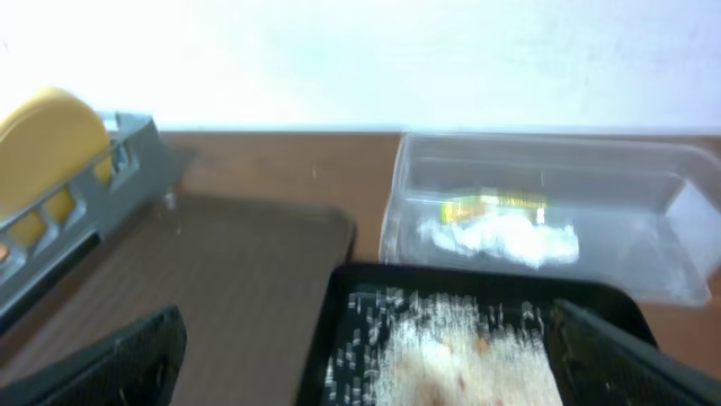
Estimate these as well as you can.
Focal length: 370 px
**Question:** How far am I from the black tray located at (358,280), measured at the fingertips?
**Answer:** 28.5 cm

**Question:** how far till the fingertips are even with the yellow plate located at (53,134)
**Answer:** 30.5 cm

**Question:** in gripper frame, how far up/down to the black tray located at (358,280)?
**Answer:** 15.8 cm down

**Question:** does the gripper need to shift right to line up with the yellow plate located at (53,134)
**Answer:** No

